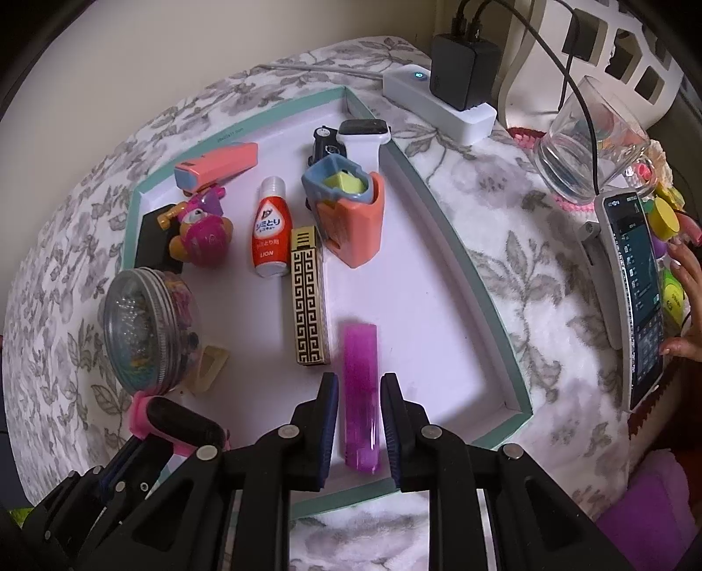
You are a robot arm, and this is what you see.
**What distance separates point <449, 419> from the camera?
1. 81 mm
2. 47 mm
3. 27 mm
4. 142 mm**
4.

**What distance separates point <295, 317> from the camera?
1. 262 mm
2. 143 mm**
2.

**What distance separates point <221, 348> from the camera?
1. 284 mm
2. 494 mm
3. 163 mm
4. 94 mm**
3.

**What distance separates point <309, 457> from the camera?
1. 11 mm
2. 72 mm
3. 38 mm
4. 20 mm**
2.

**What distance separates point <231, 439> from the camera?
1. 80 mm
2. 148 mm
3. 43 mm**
2.

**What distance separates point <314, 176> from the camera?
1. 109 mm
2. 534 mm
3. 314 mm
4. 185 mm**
1.

